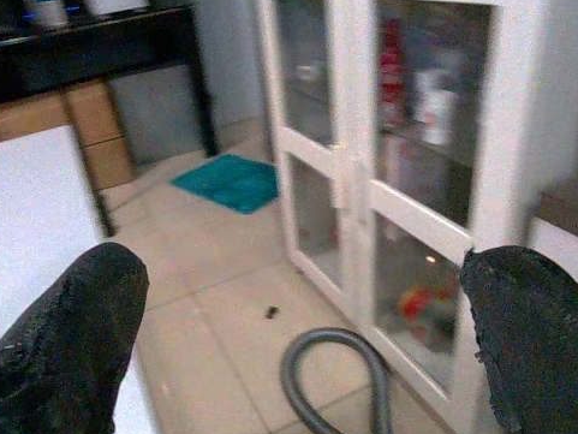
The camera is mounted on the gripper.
Q: Is the surface at column 369, row 405 in front of the surface at column 362, row 47, as seen from the camera?
A: No.
Q: Looking at this photo, is the surface at column 406, row 394 or the surface at column 115, row 313 farther from where the picture was taken? Use a full sentence.
A: Comparing how far the surface at column 406, row 394 and the surface at column 115, row 313 are from the camera, the farther is the surface at column 406, row 394.
Q: What depth would a depth sensor at the camera report for the surface at column 284, row 45? (Unit: millimeters) Use a full sentence.
A: The camera sees the surface at column 284, row 45 at a depth of 1015mm.
Q: What's the distance from my viewpoint to the surface at column 81, row 392? (Unit: millimeters) Use a full sentence.
A: From where the picture was taken, the surface at column 81, row 392 is about 69mm away.
Q: I'd like the distance from the camera to the surface at column 552, row 319. (Unit: millimeters) Use a full sentence.
A: The depth at the surface at column 552, row 319 is 74mm.
Q: Compute the norm of the vector from the surface at column 552, row 319 to the surface at column 284, row 45. (Unit: millimeters) Use a full sentence.
A: The 3D distance between the surface at column 552, row 319 and the surface at column 284, row 45 comes to 1013mm.
Q: Work out how far the surface at column 406, row 394 is from the surface at column 115, row 313. (Unit: millimeters) Use a full sentence.
A: As the crow flies, the surface at column 406, row 394 to the surface at column 115, row 313 is 999mm.
